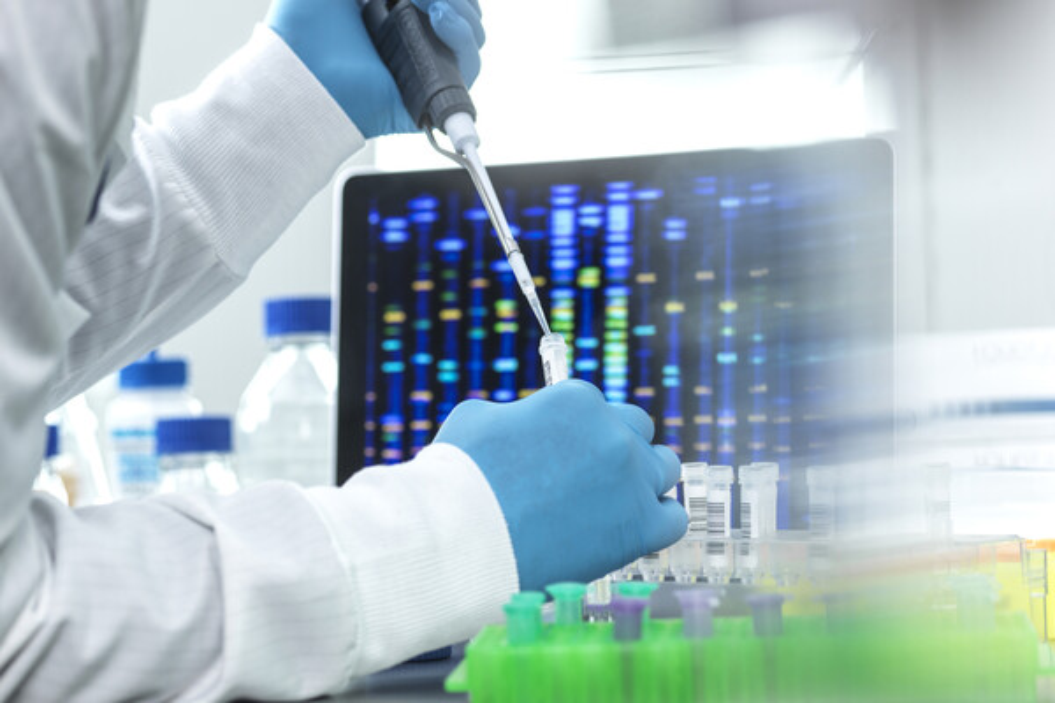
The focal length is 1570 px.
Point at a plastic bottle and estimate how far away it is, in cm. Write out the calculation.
Pixel: (291, 398)
Endpoints: (280, 478), (303, 297)
Size in the image = √((303 - 280)² + (478 - 297)²) = 182 px
Physical size ≈ 13.0 cm
Distance from the camera = focal length · physical size / size in the image = 1570 · 13.0 / 182 = 112.1 cm
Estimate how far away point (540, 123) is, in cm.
110.6
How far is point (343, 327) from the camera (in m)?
0.908
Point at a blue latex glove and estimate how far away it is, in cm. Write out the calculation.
Pixel: (572, 480)
Endpoints: (463, 403), (667, 545)
Size in the image = √((667 - 463)² + (545 - 403)²) = 249 px
Physical size ≈ 10.1 cm
Distance from the camera = focal length · physical size / size in the image = 1570 · 10.1 / 249 = 63.7 cm
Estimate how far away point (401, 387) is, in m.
0.900
